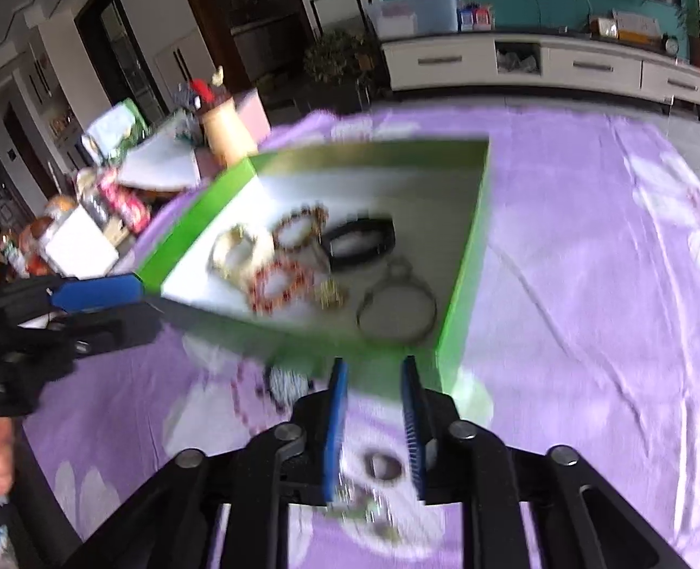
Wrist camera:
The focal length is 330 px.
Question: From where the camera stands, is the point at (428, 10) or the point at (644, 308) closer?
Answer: the point at (644, 308)

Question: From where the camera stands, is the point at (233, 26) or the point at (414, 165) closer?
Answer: the point at (414, 165)

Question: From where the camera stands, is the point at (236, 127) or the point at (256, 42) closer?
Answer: the point at (236, 127)

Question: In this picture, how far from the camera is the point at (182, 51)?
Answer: 2.01 m

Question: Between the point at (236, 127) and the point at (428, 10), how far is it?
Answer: 1.49 m

